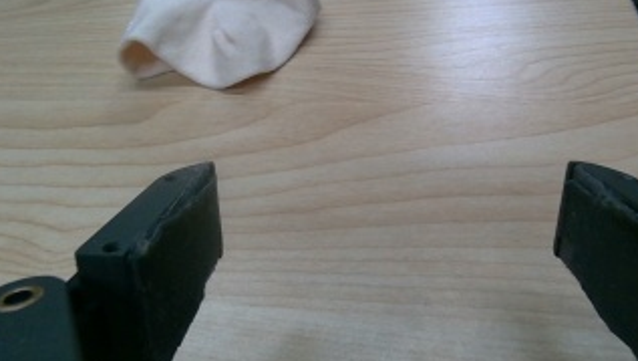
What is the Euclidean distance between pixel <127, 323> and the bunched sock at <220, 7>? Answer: ~17.2 centimetres
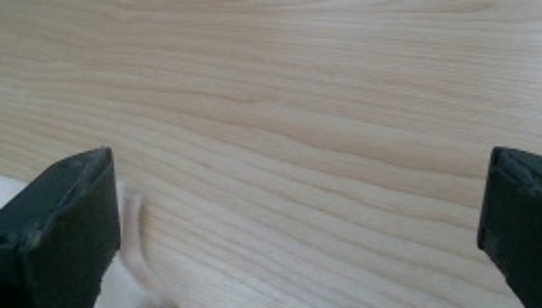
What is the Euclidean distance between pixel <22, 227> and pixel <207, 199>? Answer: ~12.6 centimetres
